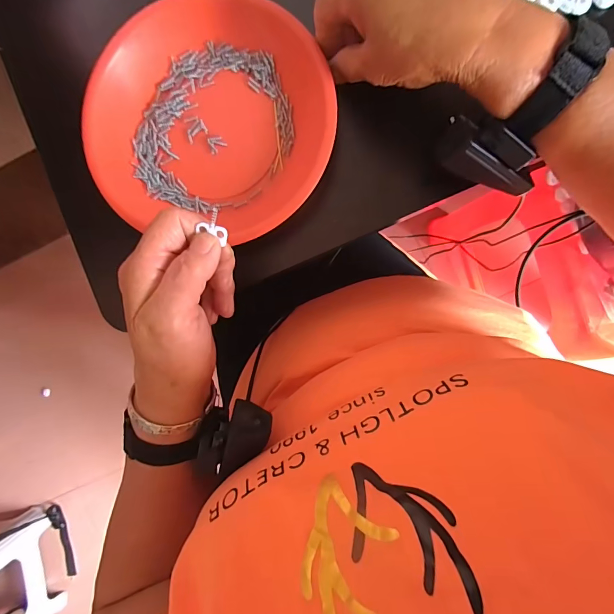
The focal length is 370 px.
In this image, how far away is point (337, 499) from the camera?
0.599ft

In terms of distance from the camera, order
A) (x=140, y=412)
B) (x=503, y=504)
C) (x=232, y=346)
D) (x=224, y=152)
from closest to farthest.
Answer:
(x=503, y=504) < (x=140, y=412) < (x=224, y=152) < (x=232, y=346)

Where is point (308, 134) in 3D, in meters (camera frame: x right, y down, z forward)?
(0.001, -0.136, 0.297)

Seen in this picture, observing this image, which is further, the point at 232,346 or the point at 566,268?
the point at 566,268

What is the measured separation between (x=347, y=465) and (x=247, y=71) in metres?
0.31

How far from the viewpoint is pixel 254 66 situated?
305mm

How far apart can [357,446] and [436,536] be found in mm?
61

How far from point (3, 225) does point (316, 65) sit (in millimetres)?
1570

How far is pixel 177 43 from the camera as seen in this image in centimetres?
30.7

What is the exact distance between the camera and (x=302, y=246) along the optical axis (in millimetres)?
334

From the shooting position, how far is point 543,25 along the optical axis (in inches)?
8.08

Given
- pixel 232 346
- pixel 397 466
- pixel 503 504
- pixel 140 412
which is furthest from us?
pixel 232 346

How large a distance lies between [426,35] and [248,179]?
0.16 m

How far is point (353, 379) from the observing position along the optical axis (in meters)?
0.26

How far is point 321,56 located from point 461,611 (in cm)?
33.9

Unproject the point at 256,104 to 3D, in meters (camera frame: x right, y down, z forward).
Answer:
(-0.042, -0.167, 0.309)

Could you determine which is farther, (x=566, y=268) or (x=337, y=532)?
(x=566, y=268)

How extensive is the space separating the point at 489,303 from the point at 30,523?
4.418 ft

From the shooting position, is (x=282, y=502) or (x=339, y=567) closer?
(x=339, y=567)

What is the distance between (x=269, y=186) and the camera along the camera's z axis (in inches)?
12.04

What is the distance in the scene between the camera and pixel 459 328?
31.5 cm

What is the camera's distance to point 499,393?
7.63 inches

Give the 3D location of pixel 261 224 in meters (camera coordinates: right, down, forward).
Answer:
(-0.035, -0.064, 0.290)
